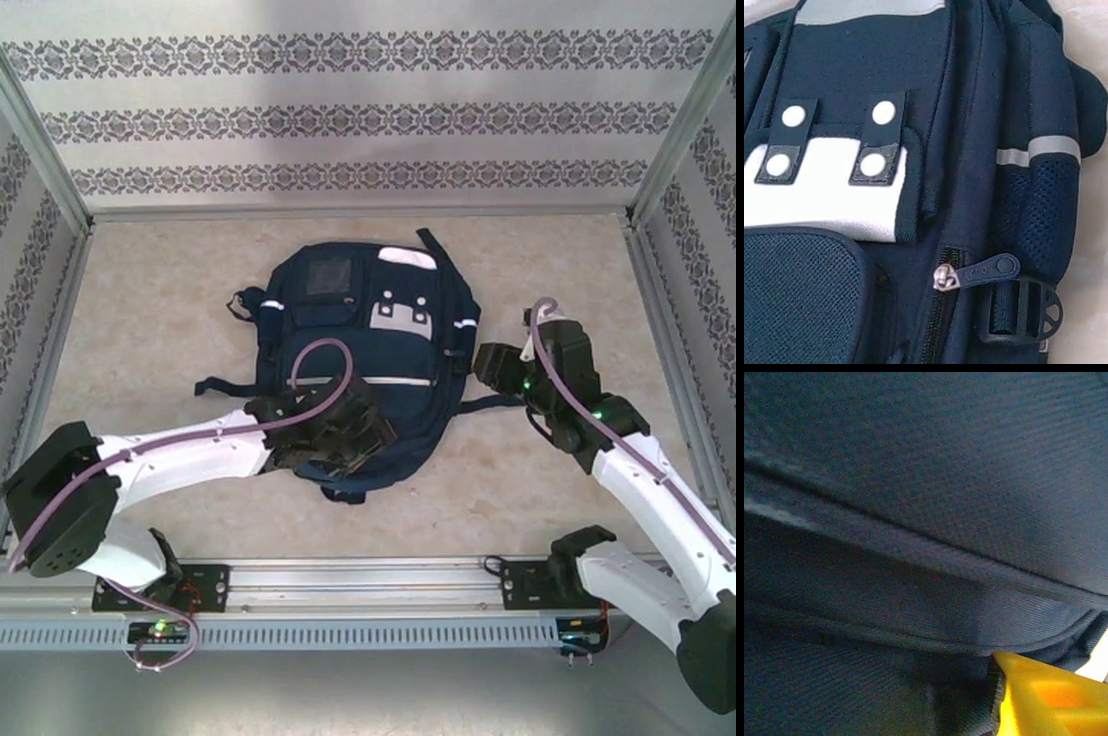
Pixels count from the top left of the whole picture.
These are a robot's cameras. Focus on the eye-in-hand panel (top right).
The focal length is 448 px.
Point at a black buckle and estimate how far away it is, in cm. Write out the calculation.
Pixel: (1022, 308)
Edges: (1019, 277), (1019, 345)
Size in pixels = 345 - 277 = 68 px
Actual size: about 3.1 cm
Distance = focal length * actual size / size in pixels = 448 * 3.1 / 68 = 20.4 cm
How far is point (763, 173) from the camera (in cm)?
25.4
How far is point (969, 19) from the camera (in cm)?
27.4
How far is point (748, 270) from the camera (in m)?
0.223
